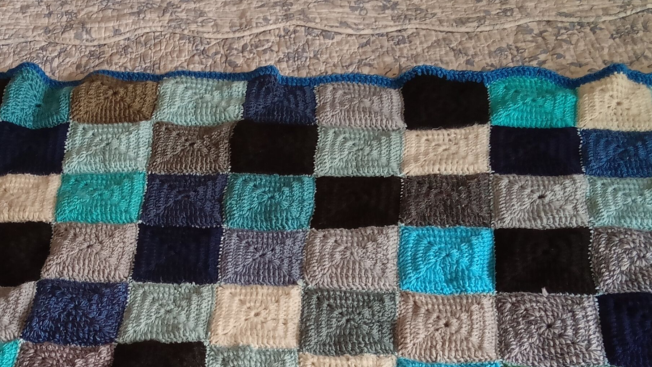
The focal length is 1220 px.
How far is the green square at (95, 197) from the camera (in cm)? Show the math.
Endpoints: (57, 197), (142, 197)
Real span: about 9.8 cm
Span in the image = 142 - 57 = 85 px
Distance from the camera = focal length * real span / span in the image = 1220 * 9.8 / 85 = 140.7 cm
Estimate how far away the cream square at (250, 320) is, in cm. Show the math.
Endpoints: (212, 316), (299, 316)
Real span: about 8.9 cm
Span in the image = 299 - 212 = 87 px
Distance from the camera = focal length * real span / span in the image = 1220 * 8.9 / 87 = 124.8 cm
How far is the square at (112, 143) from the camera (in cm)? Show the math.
Endpoints: (65, 148), (150, 146)
Real span: about 10.2 cm
Span in the image = sqrt((150 - 65)^2 + (148 - 146)^2) = 85 px
Distance from the camera = focal length * real span / span in the image = 1220 * 10.2 / 85 = 146.4 cm
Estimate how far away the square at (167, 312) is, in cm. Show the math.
Endpoints: (125, 311), (211, 313)
Real span: about 9.2 cm
Span in the image = sqrt((211 - 125)^2 + (313 - 311)^2) = 86 px
Distance from the camera = focal length * real span / span in the image = 1220 * 9.2 / 86 = 130.5 cm
